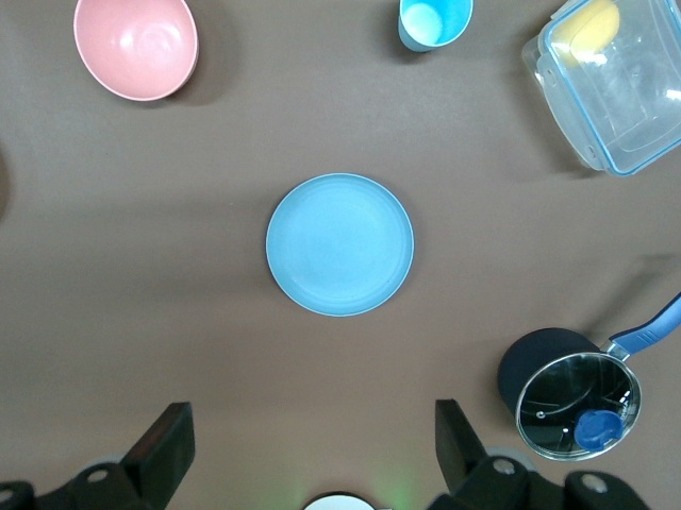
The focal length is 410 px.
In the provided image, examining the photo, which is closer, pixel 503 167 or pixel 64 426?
pixel 503 167

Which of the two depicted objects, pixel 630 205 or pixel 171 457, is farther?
pixel 630 205

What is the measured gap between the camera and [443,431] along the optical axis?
0.14 metres

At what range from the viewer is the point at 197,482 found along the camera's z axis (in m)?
0.68

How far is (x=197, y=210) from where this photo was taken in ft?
1.87

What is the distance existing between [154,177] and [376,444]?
527mm

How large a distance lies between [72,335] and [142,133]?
1.052 ft

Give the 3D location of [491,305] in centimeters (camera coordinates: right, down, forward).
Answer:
(22.0, 7.3, 61.1)

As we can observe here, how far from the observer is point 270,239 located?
567mm

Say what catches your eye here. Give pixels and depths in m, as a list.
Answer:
- light blue plate (338, 244): 0.583 m

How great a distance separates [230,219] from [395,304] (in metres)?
0.27

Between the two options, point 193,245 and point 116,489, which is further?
point 193,245

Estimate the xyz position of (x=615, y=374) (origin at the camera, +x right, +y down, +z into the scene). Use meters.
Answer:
(0.372, 0.161, 0.557)

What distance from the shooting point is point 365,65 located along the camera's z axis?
52.7 centimetres

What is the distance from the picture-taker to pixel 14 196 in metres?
0.56

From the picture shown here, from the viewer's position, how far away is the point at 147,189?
0.56m

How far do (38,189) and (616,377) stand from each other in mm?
833

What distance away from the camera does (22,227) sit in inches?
22.47
